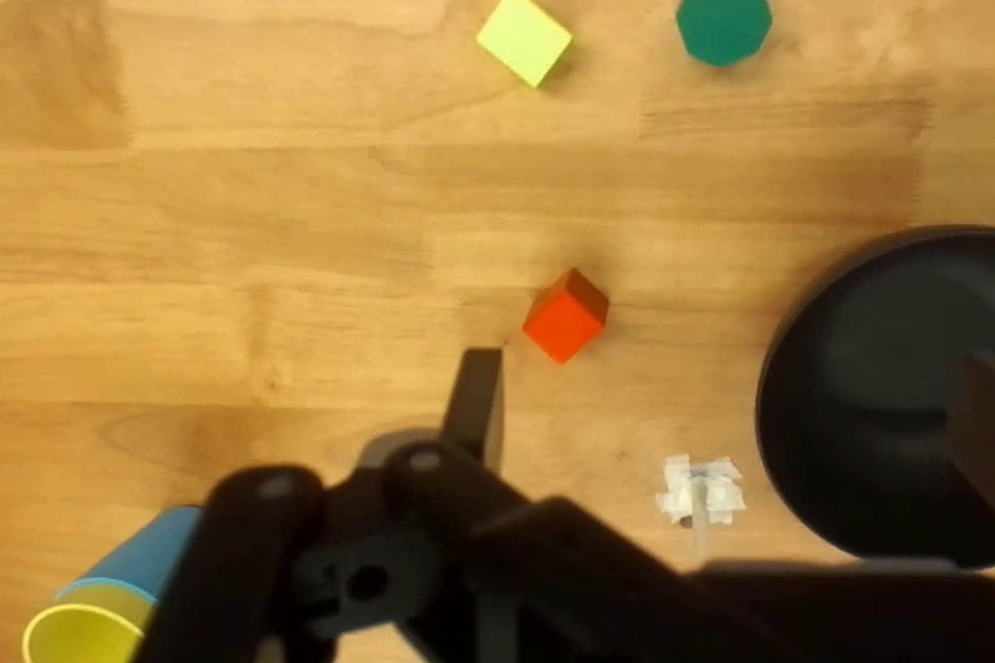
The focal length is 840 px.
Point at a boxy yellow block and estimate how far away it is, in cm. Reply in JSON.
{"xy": [520, 34], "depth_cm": 37.1}
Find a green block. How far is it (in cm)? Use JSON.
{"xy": [723, 15], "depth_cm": 34.9}
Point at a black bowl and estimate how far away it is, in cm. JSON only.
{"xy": [952, 291], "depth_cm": 41.3}
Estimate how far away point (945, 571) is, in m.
0.098
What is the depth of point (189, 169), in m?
0.447
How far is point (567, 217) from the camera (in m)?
0.428
